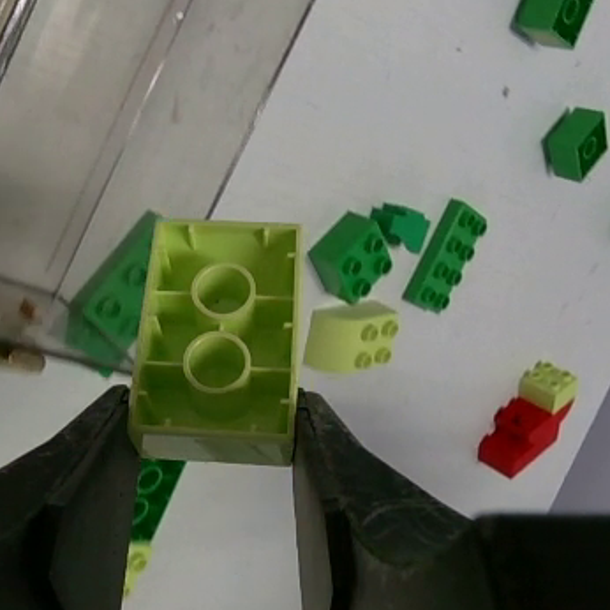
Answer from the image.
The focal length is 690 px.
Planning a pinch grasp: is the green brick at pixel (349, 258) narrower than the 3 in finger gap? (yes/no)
Yes.
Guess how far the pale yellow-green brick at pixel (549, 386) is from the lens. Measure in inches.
Depth: 21.3 in.
